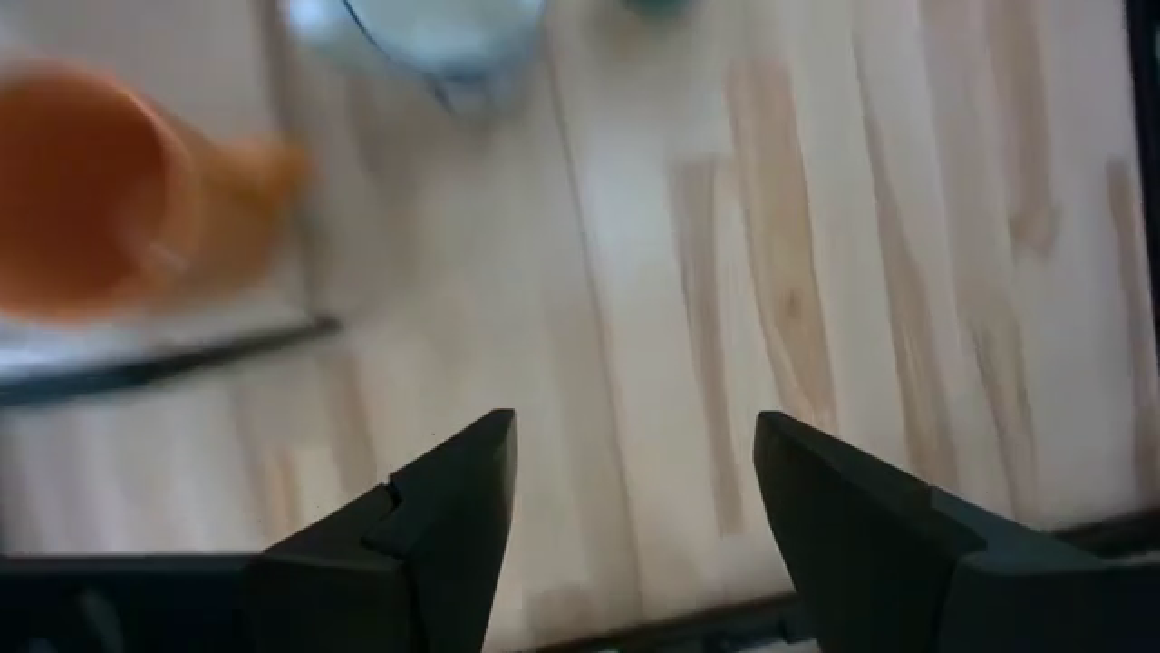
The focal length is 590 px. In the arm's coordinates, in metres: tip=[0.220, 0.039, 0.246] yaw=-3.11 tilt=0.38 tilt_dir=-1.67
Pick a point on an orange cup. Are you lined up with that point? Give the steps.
Orange cup: pixel (82, 191)
Where the gripper would land: (583, 374)
Gap right in the image ≈ -0.214 m
Gap up in the image ≈ 0.082 m
Image right, in the arm's axes = (cos(yaw), sin(yaw)) = (cos(-3.11), sin(-3.11)) = (-1.000, -0.032)
Image up, in the arm's axes = (-sin(yaw), cos(yaw)) = (0.032, -1.000)
Move = gap right * image right + gap up * image up = -0.214 * (-1.000, -0.032) + 0.082 * (0.032, -1.000) = (0.217, -0.075) m
New position = tip + move = (0.220, 0.039) + (0.217, -0.075) = (0.437, -0.036) m
Length of the move = sqrt(0.217^2 + (-0.075)^2) = 0.230 m
Lined up (within 0.02 m)? 0.230 >= 0.02, so no
